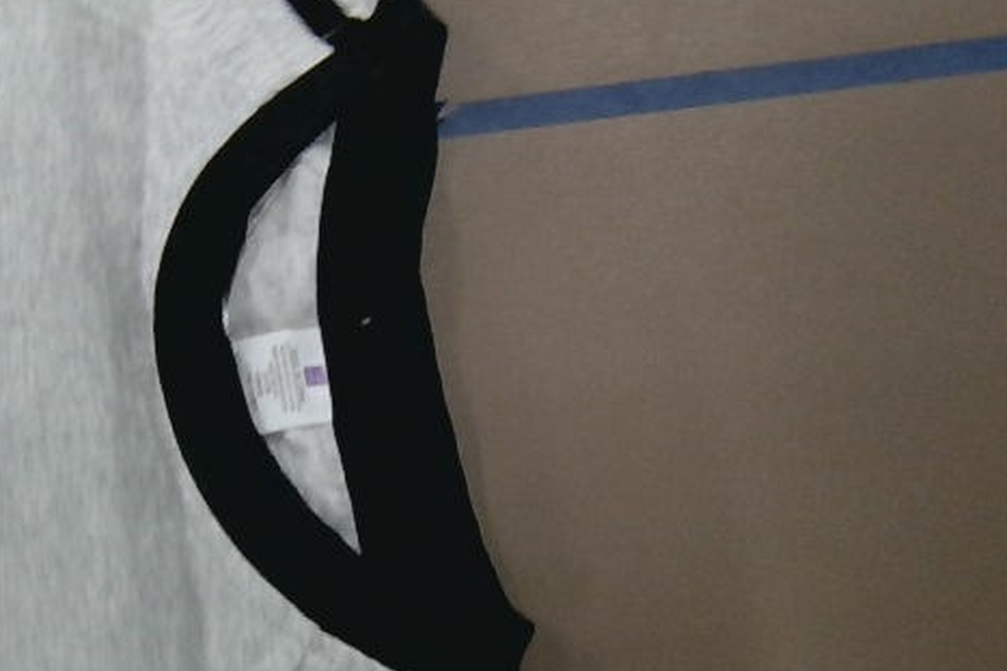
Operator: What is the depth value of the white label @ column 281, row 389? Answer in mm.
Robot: ~254 mm
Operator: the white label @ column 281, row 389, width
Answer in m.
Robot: ~0.021 m
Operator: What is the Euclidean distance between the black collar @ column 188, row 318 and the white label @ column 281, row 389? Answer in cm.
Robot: ~3.2 cm
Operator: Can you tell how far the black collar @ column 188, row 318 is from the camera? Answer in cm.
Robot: ~26.0 cm
